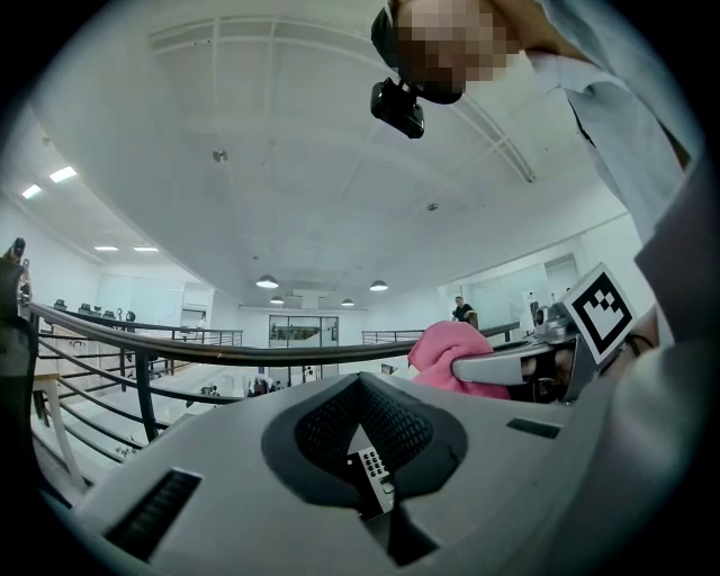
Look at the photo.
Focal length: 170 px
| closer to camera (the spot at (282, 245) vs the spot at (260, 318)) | spot at (282, 245) |
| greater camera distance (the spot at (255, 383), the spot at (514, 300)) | spot at (255, 383) |
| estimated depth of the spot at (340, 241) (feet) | 15 |
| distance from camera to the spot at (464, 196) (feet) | 10 |
